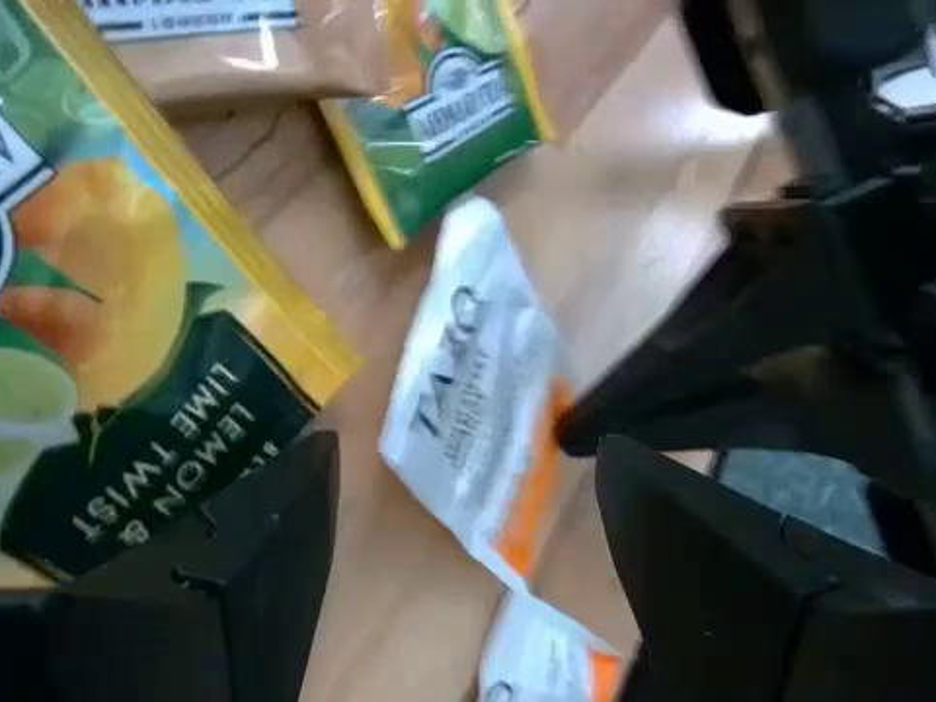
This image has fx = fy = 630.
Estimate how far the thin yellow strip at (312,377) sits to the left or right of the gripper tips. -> 2.9 cm left.
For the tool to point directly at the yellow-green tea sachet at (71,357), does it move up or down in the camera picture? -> Up.
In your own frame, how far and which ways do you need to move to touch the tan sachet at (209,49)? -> 4.0 cm left, then 6.6 cm up, then 0.0 cm forward.
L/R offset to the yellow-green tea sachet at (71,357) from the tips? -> 5.6 cm left.
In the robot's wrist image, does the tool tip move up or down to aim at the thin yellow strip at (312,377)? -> Up.
